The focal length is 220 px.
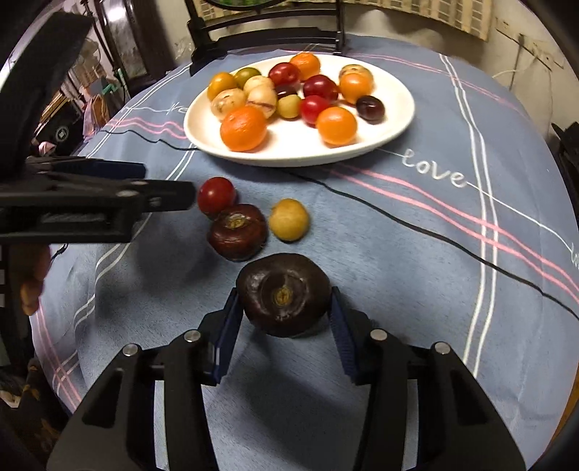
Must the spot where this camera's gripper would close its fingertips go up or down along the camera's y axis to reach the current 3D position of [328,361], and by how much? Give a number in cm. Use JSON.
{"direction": "down", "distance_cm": 3.7}

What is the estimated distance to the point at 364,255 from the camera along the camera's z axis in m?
0.14

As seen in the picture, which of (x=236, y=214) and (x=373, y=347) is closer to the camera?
(x=373, y=347)

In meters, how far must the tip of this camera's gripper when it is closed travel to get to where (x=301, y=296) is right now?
0.03

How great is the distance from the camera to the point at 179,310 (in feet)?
0.47

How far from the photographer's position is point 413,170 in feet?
0.55

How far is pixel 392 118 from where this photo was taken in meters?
0.18

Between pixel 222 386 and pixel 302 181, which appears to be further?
pixel 302 181

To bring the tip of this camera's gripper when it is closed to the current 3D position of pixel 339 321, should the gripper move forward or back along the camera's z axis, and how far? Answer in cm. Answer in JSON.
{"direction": "back", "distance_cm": 3.8}

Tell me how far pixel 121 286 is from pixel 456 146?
1.168 ft

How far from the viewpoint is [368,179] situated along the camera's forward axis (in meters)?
0.17

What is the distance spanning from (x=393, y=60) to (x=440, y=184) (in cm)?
31.4

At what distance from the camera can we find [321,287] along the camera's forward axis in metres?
0.11

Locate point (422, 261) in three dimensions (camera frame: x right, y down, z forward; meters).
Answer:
(0.093, 0.017, 0.131)

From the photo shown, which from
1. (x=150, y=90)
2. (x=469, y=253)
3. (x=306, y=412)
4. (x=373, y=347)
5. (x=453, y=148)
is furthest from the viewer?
(x=150, y=90)

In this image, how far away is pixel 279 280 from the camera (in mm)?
109

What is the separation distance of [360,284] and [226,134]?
16.2 cm

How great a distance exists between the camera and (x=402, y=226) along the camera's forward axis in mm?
145

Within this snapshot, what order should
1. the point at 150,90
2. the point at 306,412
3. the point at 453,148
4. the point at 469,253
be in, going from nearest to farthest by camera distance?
1. the point at 306,412
2. the point at 469,253
3. the point at 453,148
4. the point at 150,90

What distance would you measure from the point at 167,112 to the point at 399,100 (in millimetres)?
350

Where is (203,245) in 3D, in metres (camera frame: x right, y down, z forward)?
(-0.065, 0.007, 0.166)

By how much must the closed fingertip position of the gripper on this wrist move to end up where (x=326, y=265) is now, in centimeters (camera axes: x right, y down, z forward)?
(2.5, -1.8, 1.4)

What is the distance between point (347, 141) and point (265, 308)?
0.14 meters

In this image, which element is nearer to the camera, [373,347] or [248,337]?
[373,347]

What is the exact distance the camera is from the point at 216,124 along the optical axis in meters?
0.23

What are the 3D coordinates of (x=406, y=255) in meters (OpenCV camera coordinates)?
(0.081, 0.013, 0.135)

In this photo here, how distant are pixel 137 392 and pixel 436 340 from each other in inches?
6.13
